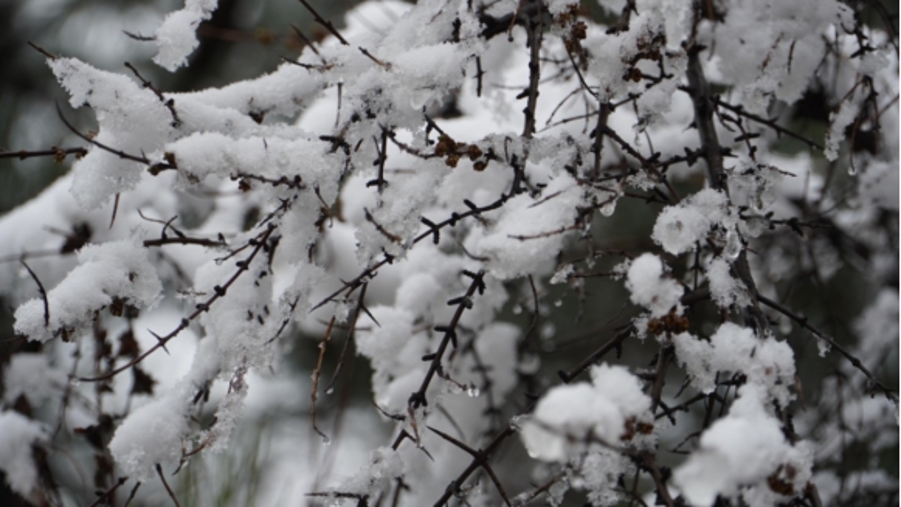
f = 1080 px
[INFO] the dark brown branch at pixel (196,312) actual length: 4.6 inches
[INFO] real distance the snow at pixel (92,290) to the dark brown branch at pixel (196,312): 2.6 inches
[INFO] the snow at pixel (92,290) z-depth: 20.7 inches
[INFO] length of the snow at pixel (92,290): 2.9 inches
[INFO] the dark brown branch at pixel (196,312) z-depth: 19.5 inches
